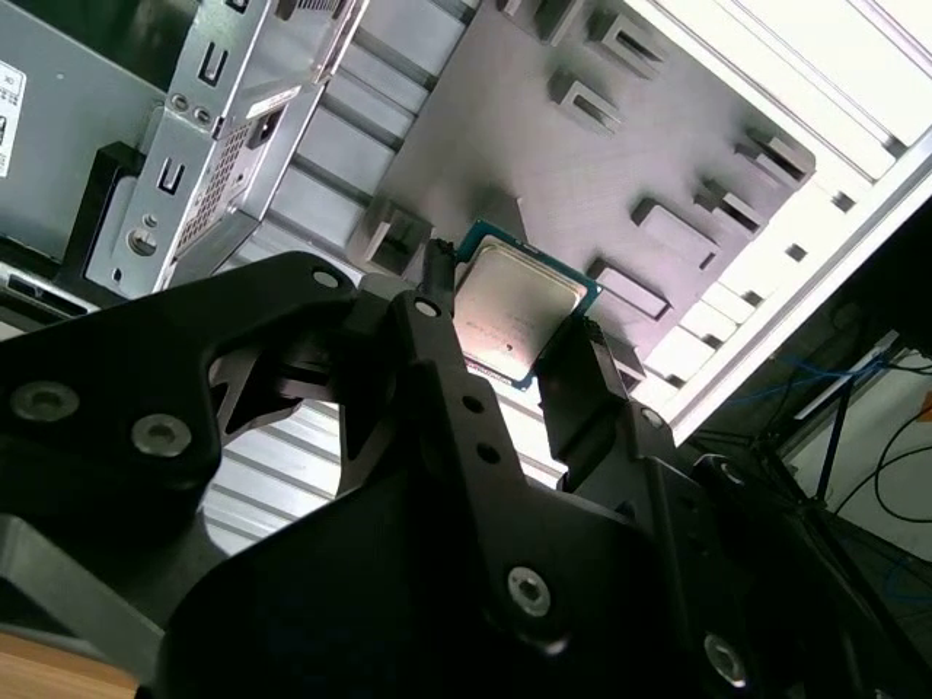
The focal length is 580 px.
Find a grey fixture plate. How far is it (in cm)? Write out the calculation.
Pixel: (492, 134)
Edge pixels: (446, 70), (745, 246)
Span in pixels = √((745 - 446)² + (246 - 70)²) = 347 px
True span ≈ 21.5 cm
Distance from the camera = focal length · true span / span in pixels = 580 · 21.5 / 347 = 35.9 cm
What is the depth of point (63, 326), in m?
0.073
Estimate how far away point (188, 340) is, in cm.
8.1
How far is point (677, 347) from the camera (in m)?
0.415
